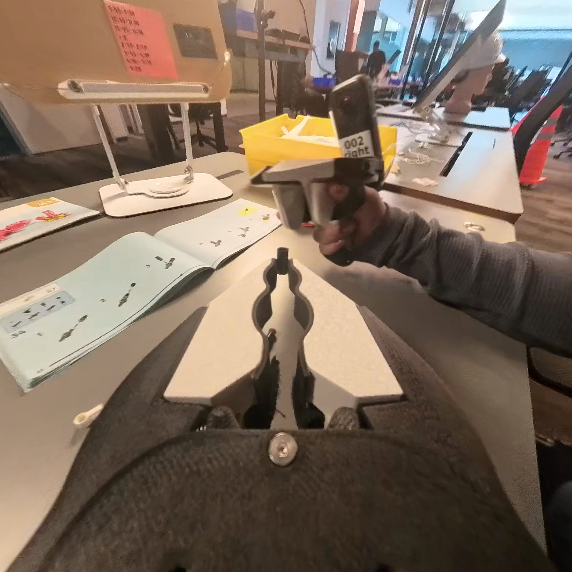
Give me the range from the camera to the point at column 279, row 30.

About 2.11 m

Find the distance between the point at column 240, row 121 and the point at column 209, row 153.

About 1.96 m

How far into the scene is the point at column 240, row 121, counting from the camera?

About 4.44 m

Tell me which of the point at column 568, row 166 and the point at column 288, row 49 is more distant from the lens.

The point at column 568, row 166

